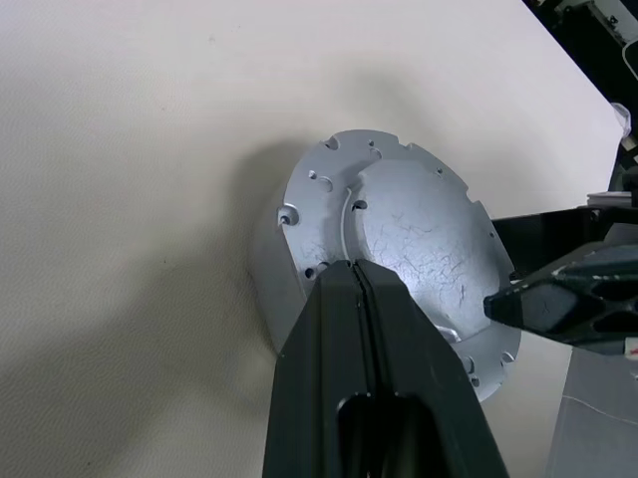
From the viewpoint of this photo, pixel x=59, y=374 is 9.8 cm away.
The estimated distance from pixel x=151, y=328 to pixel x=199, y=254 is 2.8 cm.
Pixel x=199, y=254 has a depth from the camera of 13.0 cm.
